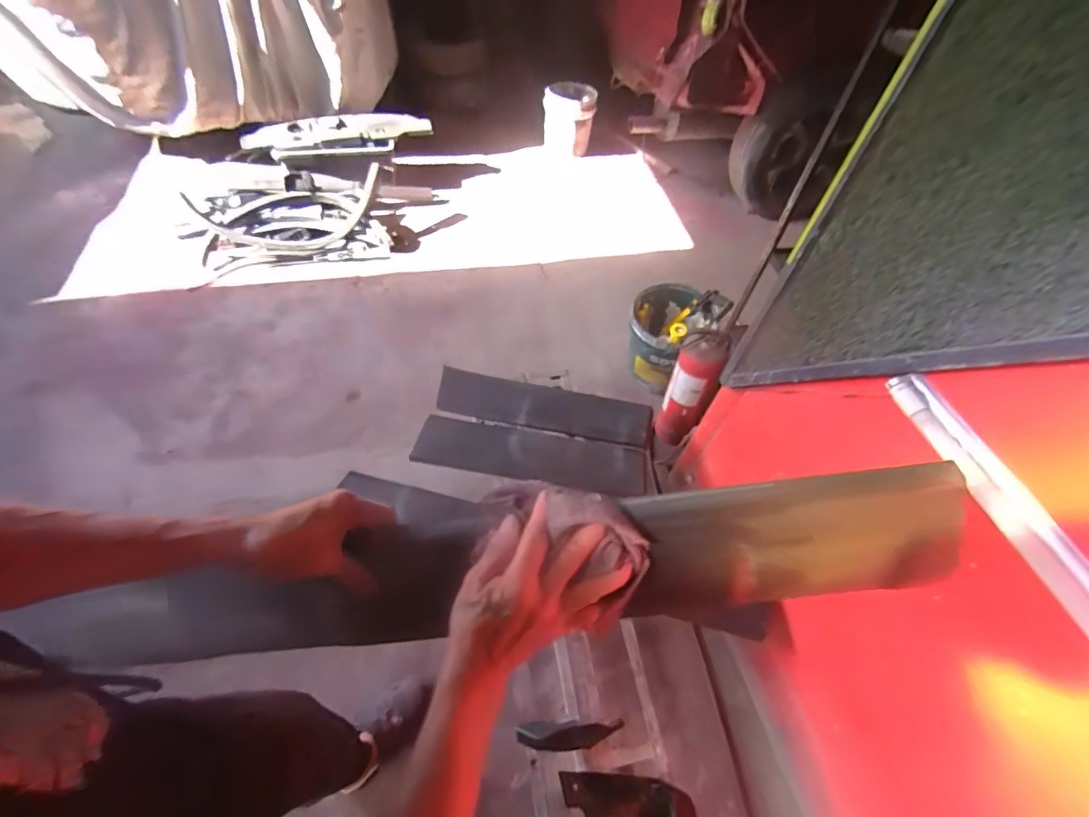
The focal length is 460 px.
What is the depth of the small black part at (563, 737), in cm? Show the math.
Endpoints: (515, 729), (622, 727)
Physical span: about 20.7 cm
Span in pixels = sqrt((622 - 515)^2 + (729 - 727)^2) = 107 px
Distance from the camera = focal length * physical span / span in pixels = 460 * 20.7 / 107 = 89.0 cm
